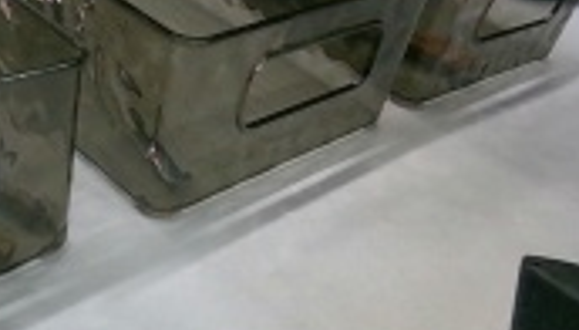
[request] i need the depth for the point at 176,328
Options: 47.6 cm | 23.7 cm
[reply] 23.7 cm
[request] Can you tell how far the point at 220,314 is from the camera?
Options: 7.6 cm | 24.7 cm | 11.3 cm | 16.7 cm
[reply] 24.7 cm
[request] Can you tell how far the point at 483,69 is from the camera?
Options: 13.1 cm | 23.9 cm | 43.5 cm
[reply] 43.5 cm
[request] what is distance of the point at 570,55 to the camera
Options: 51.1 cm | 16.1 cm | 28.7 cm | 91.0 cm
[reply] 51.1 cm
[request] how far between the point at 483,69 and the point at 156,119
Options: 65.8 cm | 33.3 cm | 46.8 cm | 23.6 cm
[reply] 23.6 cm
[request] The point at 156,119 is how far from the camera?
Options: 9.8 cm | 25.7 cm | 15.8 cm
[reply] 25.7 cm
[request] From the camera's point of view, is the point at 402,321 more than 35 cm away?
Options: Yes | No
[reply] No
